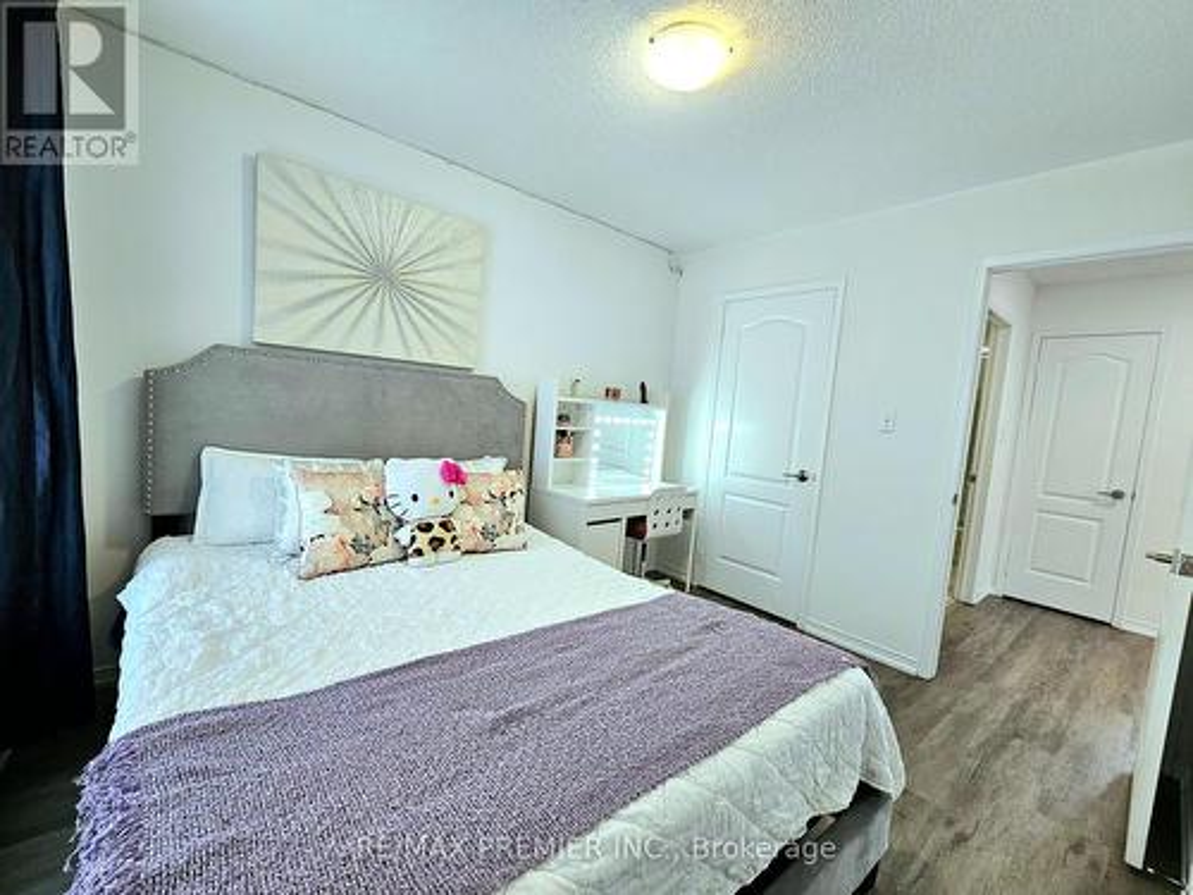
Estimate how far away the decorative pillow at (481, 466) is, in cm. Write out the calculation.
Opposite edges: (460, 463), (507, 462)
Real size: about 22.3 cm
Size in the image = sqrt((507 - 460)^2 + (463 - 462)^2) = 47 px
Focal length: about 530 px
Distance from the camera = focal length * real size / size in the image = 530 * 22.3 / 47 = 251.5 cm
